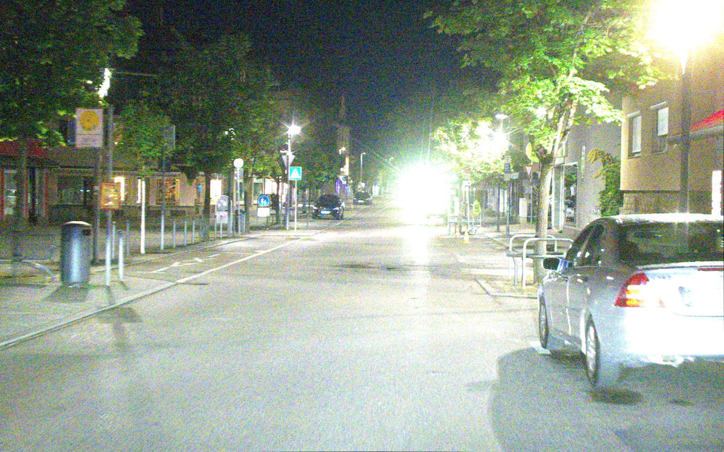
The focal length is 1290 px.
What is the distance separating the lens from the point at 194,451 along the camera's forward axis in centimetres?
779

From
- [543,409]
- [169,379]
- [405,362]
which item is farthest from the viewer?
[405,362]

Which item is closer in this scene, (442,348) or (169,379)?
(169,379)

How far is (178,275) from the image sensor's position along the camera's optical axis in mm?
24829

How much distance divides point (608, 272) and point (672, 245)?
0.65m

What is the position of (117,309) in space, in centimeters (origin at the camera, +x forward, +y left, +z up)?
(1749, 328, -118)

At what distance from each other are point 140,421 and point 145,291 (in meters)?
11.8

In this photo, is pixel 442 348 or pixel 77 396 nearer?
pixel 77 396

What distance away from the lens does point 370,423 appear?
875 cm

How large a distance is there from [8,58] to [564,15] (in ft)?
33.7

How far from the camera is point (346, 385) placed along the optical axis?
34.5ft

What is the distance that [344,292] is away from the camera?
20.9 metres

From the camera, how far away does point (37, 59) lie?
23461 mm

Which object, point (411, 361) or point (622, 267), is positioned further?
point (411, 361)

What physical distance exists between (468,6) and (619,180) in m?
18.7

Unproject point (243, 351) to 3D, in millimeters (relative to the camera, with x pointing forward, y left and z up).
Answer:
(12977, 1169, -1295)

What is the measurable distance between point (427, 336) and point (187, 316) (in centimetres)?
373

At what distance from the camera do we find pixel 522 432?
8.52 m

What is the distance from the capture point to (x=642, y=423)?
9.10 m

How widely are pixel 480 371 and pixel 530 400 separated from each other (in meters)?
1.67

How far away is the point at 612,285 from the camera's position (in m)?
10.4

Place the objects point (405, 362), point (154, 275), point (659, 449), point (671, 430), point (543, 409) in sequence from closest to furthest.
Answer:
point (659, 449)
point (671, 430)
point (543, 409)
point (405, 362)
point (154, 275)

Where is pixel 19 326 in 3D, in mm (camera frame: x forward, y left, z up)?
(14810, 3898, -1196)
